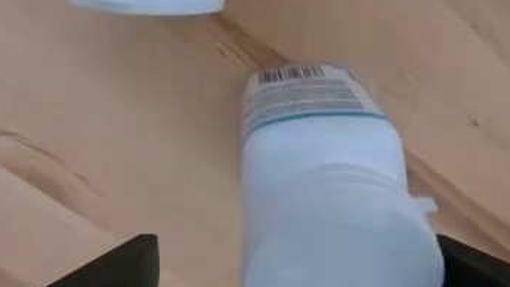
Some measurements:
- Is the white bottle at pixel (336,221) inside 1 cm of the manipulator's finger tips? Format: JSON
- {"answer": false}
